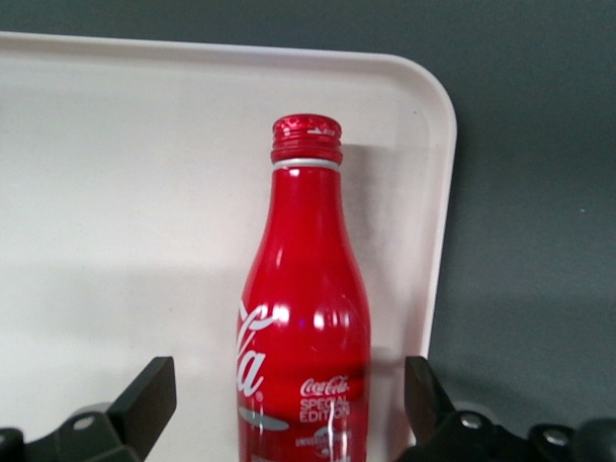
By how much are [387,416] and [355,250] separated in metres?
0.078

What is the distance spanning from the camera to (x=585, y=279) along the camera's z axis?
0.557 feet

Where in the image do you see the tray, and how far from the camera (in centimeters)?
[113, 169], 20.6 centimeters

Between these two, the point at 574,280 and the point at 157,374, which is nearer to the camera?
the point at 157,374

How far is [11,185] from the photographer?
213 millimetres

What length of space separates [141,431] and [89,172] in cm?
14.7

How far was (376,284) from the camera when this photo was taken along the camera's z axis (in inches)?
7.21

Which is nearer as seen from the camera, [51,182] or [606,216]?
[606,216]

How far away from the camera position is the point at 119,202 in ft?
0.670

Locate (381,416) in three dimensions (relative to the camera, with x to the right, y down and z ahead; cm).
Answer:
(3.4, 8.6, 17.9)

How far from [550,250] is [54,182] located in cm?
25.2

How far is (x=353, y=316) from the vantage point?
0.503ft

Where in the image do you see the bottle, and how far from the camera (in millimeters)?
(305, 320), 146 millimeters

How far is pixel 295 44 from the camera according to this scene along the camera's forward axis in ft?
0.647

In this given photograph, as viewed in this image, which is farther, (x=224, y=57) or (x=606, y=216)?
(x=224, y=57)

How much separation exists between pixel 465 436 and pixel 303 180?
104mm

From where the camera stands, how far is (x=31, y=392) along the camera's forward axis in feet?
0.670

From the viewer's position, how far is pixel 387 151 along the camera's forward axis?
0.186 metres

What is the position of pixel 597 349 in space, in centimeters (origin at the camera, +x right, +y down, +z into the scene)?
(12.6, 5.2, 16.7)
